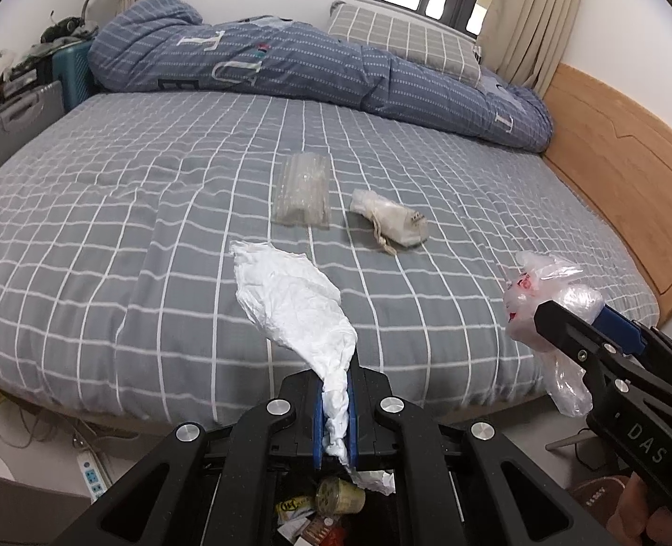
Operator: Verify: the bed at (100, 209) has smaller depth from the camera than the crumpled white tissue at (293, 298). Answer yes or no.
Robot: no
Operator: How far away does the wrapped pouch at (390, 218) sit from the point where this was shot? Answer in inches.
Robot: It's about 12.8 inches away.
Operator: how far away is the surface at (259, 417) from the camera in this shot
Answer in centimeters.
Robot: It's 6.9 centimeters away.
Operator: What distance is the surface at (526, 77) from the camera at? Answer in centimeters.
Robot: It's about 103.5 centimeters away.
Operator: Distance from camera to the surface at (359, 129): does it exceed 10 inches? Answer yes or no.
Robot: yes
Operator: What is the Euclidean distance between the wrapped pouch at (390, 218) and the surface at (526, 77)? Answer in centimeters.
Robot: It's about 155.8 centimeters.
